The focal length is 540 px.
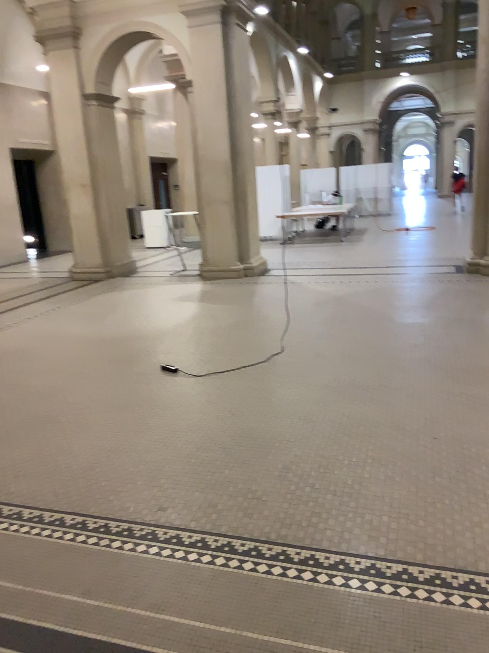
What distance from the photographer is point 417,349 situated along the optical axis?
15.5ft

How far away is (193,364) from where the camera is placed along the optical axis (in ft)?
15.6

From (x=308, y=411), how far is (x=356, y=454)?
668 millimetres

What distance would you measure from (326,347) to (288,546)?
109 inches

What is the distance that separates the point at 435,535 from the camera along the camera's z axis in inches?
92.1

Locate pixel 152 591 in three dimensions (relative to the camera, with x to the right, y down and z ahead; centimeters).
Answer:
(-36, 107, 213)

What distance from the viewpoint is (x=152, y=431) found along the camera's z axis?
3545mm

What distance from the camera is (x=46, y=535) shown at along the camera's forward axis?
2.54m

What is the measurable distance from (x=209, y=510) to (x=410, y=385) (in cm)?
202

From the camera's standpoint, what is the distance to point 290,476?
289 centimetres

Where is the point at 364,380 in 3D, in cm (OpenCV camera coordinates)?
(93, 47, 416)

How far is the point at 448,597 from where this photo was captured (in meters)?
2.01

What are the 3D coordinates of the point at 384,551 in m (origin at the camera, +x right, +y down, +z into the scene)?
(0.59, 0.97, 2.27)

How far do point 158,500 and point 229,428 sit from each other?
2.83 feet

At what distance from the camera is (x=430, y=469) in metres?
2.87

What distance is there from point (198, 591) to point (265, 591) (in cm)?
26

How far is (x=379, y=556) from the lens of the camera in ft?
7.34

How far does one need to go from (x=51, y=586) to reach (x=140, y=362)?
2802 millimetres
